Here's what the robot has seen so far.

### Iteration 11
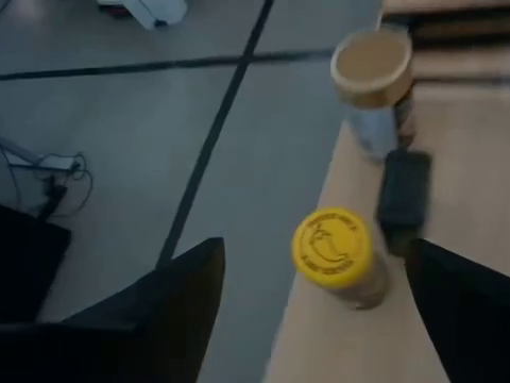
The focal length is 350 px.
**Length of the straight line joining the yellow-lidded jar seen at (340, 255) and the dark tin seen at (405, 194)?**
65 millimetres

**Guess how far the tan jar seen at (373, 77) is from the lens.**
248 millimetres

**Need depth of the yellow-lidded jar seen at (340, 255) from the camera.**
200 millimetres


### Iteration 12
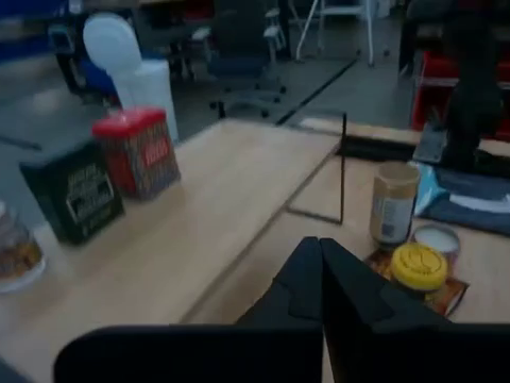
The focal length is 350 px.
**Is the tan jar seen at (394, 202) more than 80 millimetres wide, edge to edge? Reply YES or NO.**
NO

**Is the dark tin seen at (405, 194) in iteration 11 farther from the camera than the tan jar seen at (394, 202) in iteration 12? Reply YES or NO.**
NO

